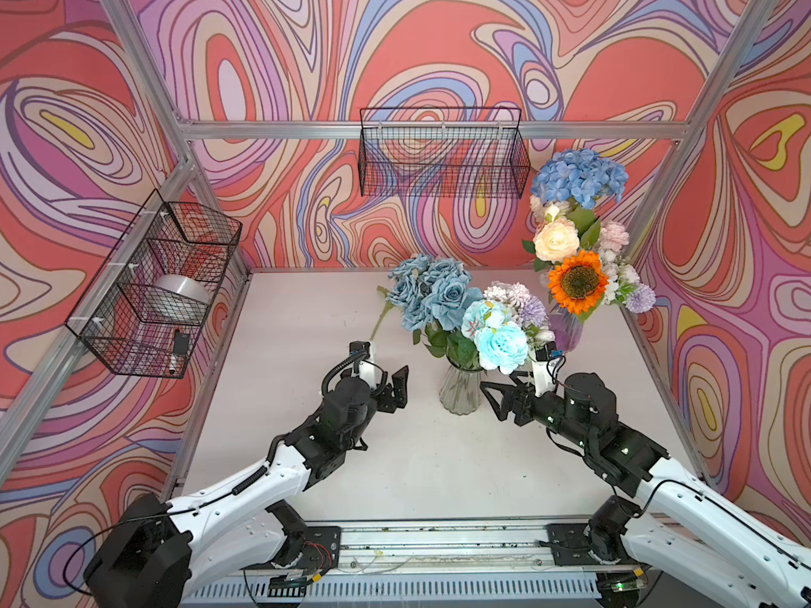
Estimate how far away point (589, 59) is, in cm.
84.7
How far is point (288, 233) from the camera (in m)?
1.18
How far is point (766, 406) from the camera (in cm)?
74.1
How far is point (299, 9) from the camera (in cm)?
77.1
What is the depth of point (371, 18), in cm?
78.7
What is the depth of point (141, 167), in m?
0.81
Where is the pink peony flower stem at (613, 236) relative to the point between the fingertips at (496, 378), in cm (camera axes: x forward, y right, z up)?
9.4, 27.9, 29.5
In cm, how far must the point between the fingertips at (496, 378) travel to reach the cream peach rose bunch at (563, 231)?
30.7
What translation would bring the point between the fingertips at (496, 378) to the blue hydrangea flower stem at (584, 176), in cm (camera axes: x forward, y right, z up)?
-1.2, 16.8, 39.2
